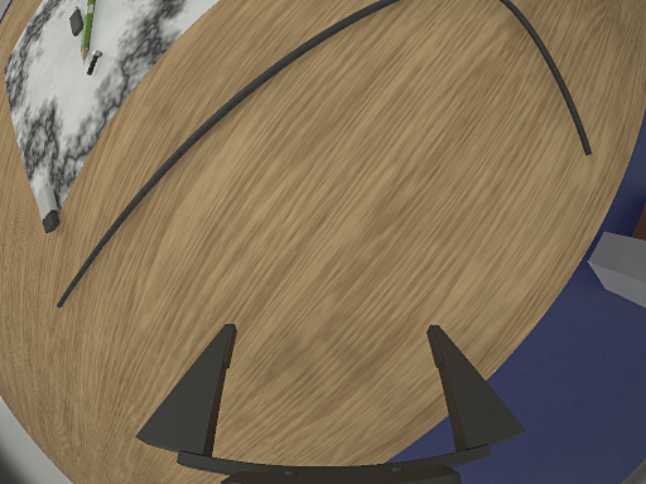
**How far off is the spot at pixel column 95, row 73 from whoever took this picture?**
173 mm

**Distance, the plug at column 48, row 209 to the bolt at column 96, row 57?**
150 mm

**Less than 64 mm from the camera: is that where the pencil at column 87, row 29 is? Answer yes or no.**
no

**How far is the pencil at column 87, row 29 from the spot at pixel column 312, row 180?**
286 mm

**which one closer to camera, the spot at pixel column 312, row 180 or the spot at pixel column 119, row 271?**
the spot at pixel column 312, row 180

**Depth of the plug at column 48, row 209 from the viewer?**
186 mm

**what is distance of the spot at pixel column 295, row 182 to the camera**
169 mm

**Say whether the spot at pixel column 438, row 233 is located less than 300 mm from the camera that shot this. Answer yes or no.**
yes

